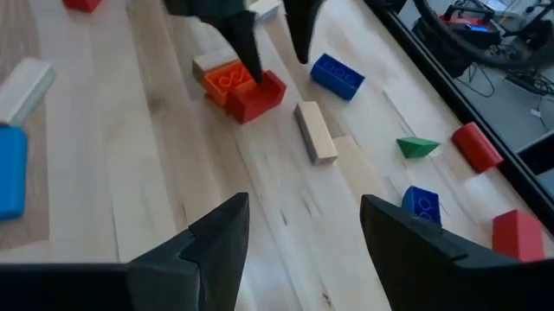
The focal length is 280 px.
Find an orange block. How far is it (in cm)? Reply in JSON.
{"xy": [229, 76], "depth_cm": 31.5}
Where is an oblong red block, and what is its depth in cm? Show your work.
Position in the image: (479, 152)
Endpoints: (461, 128), (490, 166)
Apparent size = √((490 − 461)² + (166 − 128)²) = 48 px
True size ≈ 5.8 cm
Distance = focal length × true size ÷ apparent size = 280 × 5.8 ÷ 48 = 33.8 cm
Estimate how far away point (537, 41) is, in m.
2.419
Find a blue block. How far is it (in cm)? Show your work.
Position in the image: (333, 74)
Endpoints: (315, 64), (356, 89)
Apparent size = √((356 − 315)² + (89 − 64)²) = 48 px
True size ≈ 6.1 cm
Distance = focal length × true size ÷ apparent size = 280 × 6.1 ÷ 48 = 35.6 cm
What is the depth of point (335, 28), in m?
0.448
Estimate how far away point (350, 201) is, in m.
0.289
